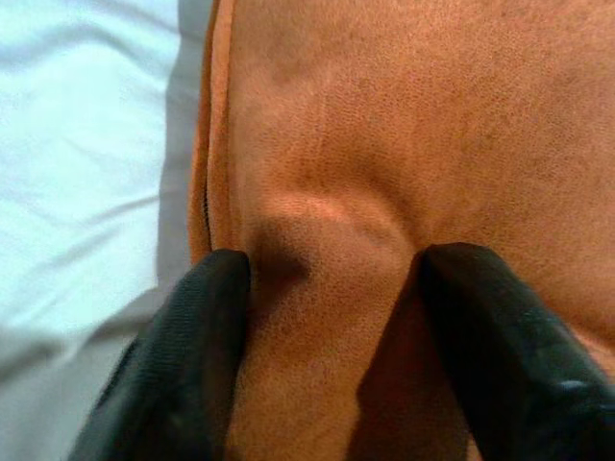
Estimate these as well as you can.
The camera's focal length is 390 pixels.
| the fabric at (384, 125) depth from viewpoint | 9.1 cm |
